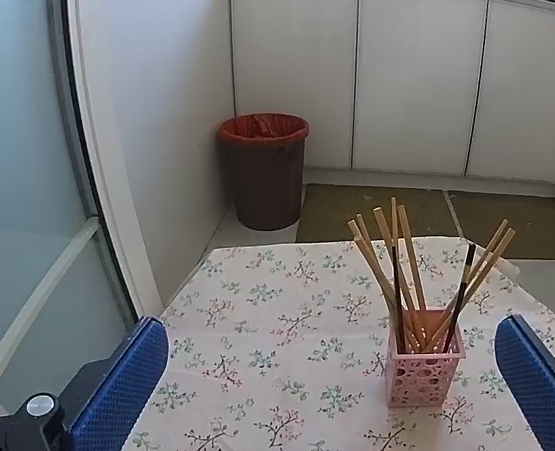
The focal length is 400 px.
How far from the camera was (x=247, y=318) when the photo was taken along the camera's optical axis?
0.572 m

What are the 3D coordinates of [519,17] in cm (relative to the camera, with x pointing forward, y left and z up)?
(96.3, -73.5, 65.1)

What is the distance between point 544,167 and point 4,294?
60.65 inches

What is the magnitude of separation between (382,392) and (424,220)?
87.6 cm

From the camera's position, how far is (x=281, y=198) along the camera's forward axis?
3.880 feet

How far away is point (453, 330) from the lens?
15.51 inches

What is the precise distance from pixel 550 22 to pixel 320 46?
0.764 metres

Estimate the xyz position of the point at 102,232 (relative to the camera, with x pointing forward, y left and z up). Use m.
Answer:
(0.471, 0.220, -0.010)

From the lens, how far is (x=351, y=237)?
46.31 inches

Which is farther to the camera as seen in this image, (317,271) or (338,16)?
(338,16)

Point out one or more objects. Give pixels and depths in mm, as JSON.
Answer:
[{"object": "pink perforated holder", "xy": [424, 368], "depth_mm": 382}, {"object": "floral tablecloth", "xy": [269, 436], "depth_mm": 408}, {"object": "brown bin", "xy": [264, 171], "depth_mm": 1115}]

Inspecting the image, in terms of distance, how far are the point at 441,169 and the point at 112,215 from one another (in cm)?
115.5

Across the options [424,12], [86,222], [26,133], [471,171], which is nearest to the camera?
[26,133]

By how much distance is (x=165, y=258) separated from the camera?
91.0cm

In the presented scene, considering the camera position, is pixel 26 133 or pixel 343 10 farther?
pixel 343 10

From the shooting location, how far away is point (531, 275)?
96.2 cm

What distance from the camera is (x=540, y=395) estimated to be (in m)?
0.076

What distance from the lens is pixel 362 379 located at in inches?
18.45
